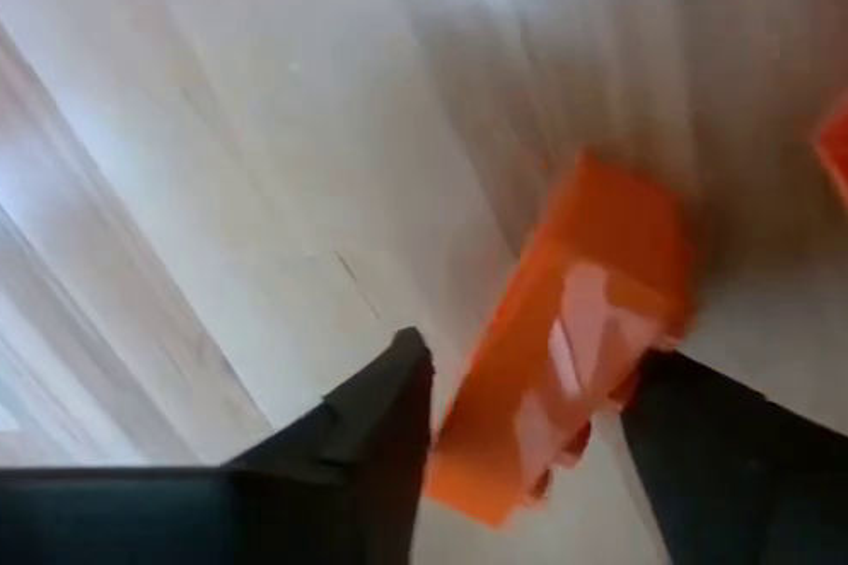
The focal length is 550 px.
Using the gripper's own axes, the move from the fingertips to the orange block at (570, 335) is 0.4cm to the right, 1.9cm up and 2.7cm back.
